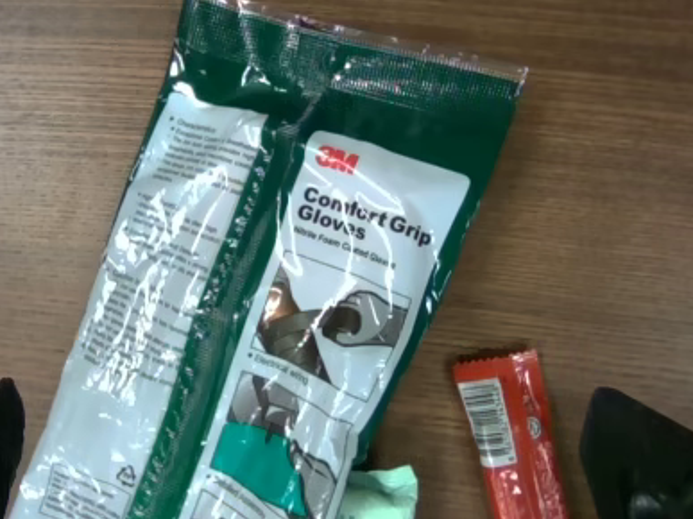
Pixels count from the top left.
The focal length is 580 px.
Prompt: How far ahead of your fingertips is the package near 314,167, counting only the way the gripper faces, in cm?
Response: 13.0 cm

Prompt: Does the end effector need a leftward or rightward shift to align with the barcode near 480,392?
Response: right

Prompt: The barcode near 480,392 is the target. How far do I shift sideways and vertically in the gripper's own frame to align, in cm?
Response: right by 6.8 cm / down by 8.8 cm

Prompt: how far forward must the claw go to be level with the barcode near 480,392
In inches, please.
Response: 4.0 in

